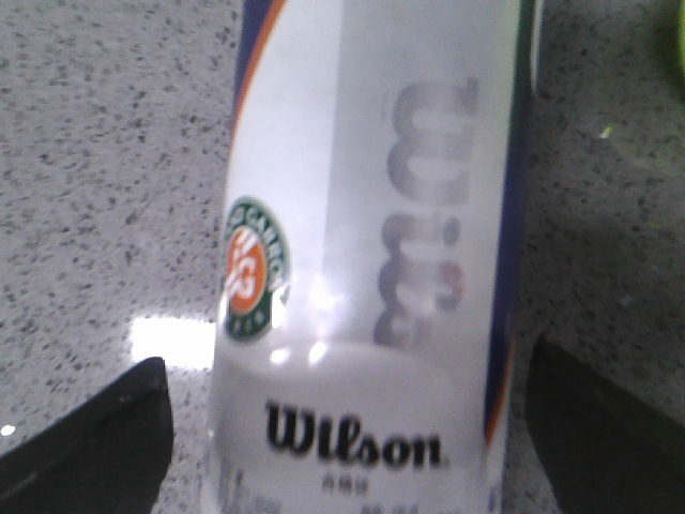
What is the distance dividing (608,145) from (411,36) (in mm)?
95

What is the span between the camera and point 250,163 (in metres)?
0.112

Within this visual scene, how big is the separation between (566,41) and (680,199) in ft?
0.196

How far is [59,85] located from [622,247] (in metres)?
0.195

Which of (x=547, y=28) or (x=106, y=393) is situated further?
(x=547, y=28)

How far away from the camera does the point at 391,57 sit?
10.0 cm

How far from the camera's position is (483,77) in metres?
0.104

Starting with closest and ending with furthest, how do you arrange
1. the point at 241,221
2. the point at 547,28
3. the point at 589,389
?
1. the point at 589,389
2. the point at 241,221
3. the point at 547,28

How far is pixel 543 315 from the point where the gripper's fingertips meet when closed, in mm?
80

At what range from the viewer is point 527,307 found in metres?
0.168

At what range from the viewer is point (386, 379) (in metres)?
0.101

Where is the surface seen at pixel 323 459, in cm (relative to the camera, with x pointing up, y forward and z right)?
(-4.1, 10.2, -0.3)

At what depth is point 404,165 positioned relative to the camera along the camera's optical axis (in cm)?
10.1

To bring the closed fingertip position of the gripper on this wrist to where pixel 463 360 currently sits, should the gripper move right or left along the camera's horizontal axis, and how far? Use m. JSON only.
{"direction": "right", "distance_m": 0.022}

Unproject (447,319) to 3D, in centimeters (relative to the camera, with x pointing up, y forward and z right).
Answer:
(-1.5, 10.4, 2.1)

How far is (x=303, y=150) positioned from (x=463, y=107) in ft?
0.106

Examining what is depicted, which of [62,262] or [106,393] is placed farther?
[62,262]

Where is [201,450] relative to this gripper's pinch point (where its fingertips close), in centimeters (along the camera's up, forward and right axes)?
(-3.7, 6.3, -4.9)

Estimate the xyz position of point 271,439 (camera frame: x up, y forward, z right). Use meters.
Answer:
(-0.039, 0.105, -0.013)

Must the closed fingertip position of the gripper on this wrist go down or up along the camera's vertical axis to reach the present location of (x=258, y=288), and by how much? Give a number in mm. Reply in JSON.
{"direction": "up", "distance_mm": 23}

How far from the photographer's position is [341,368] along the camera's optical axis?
10.1 cm

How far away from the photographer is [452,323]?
0.104 m

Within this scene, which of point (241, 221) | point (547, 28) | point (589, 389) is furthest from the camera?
point (547, 28)

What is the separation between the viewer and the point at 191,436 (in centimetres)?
18.0

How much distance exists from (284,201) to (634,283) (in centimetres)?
11.9

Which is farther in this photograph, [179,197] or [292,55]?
[179,197]

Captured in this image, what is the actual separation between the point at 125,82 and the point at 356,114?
116 mm
